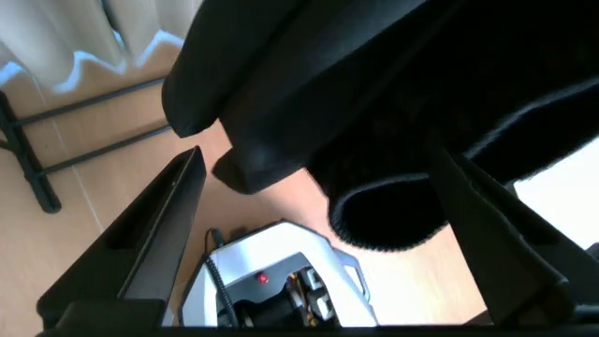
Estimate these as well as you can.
### How far does the camera sit from point 211,197 (mm)? Return JSON.
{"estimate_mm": 1091}

### Camera distance of point 146,175 (mm)? Return JSON.
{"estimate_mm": 1040}

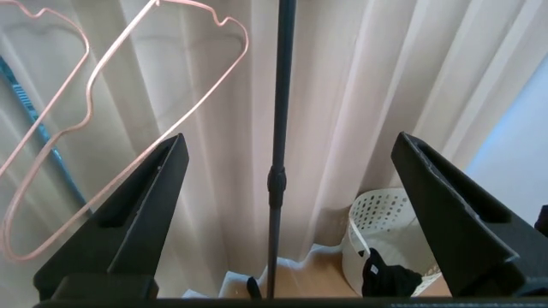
### How far does the camera sit from point 427,55 (mm)? Return JSON.
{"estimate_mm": 733}

### Camera distance of point 431,84 (mm)? Return JSON.
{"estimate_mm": 822}

